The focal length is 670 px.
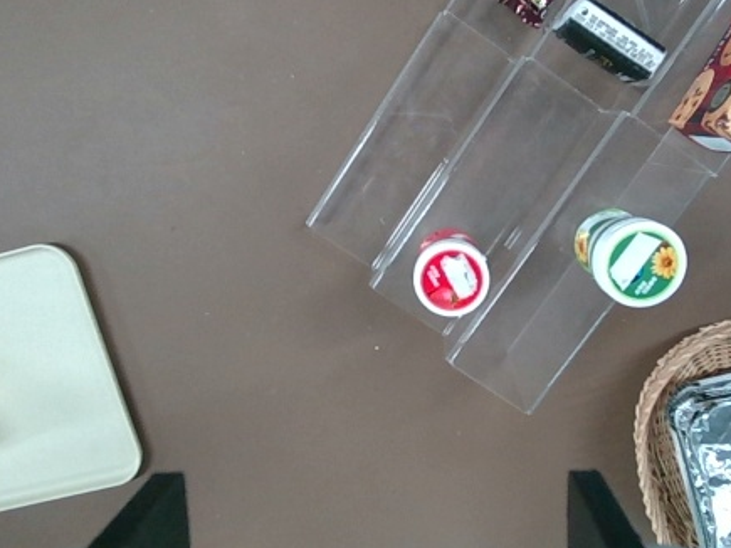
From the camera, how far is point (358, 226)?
2.047 ft

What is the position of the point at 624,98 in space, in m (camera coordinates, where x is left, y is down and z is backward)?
(-0.230, -0.157, -0.572)

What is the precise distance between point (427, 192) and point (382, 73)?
0.11m

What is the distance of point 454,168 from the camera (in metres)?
0.60

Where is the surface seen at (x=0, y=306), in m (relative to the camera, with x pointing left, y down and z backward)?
(0.344, 0.030, -0.673)

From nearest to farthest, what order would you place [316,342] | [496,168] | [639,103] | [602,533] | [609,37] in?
[602,533]
[609,37]
[639,103]
[496,168]
[316,342]

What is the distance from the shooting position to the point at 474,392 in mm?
645

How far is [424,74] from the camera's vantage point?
0.58m

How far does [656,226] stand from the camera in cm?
37.9

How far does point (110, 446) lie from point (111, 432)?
0.01 metres

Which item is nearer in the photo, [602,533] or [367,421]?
[602,533]

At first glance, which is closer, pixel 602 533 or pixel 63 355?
pixel 602 533

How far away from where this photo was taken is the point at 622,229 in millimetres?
382

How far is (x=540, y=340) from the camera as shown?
0.59 m

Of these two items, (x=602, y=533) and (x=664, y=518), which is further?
(x=664, y=518)

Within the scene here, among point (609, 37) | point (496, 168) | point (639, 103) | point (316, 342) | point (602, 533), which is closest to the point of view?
point (602, 533)

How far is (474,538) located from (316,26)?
20.28 inches

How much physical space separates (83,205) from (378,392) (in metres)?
0.33

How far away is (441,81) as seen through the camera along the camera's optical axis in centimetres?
58.6

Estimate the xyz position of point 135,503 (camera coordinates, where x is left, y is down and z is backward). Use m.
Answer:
(0.043, 0.043, -0.132)

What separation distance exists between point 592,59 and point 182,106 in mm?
359

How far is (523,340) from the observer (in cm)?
60.0

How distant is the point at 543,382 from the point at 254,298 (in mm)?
280
